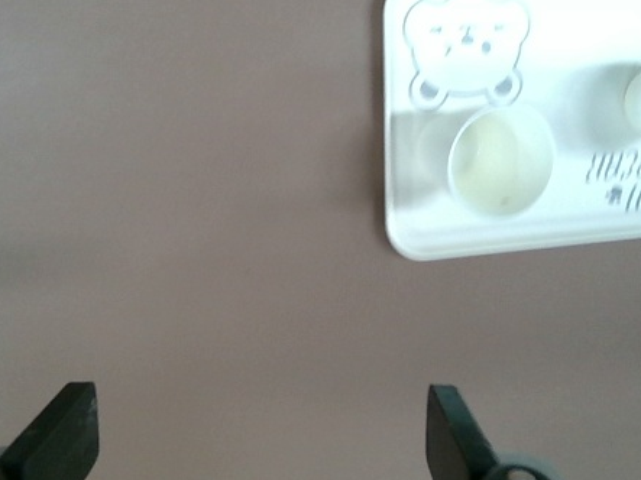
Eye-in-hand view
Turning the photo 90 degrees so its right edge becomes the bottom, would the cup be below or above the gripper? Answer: below
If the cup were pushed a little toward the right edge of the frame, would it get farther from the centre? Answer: yes
